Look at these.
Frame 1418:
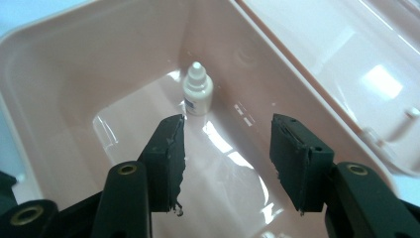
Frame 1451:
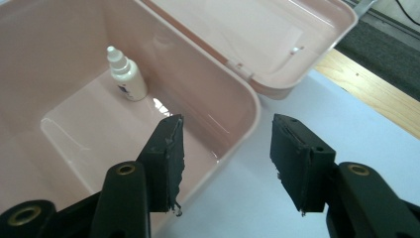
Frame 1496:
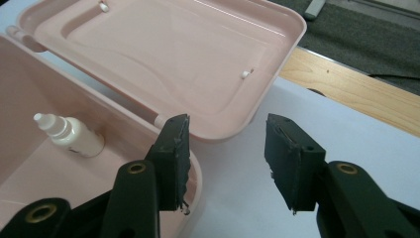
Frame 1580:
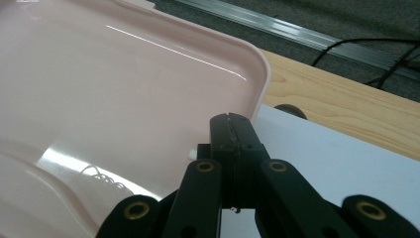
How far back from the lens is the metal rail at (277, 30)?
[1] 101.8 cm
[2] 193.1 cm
1
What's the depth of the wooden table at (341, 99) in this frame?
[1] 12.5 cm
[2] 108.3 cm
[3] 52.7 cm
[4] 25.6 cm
4
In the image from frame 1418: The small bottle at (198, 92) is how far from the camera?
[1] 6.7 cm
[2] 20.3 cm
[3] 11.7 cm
2
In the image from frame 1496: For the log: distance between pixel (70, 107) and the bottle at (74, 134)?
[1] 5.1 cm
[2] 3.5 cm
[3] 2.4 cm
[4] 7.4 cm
4
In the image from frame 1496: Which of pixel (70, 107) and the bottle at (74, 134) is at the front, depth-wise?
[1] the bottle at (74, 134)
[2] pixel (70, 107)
1
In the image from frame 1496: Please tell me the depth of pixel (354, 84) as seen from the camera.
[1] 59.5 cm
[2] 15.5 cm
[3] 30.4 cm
3
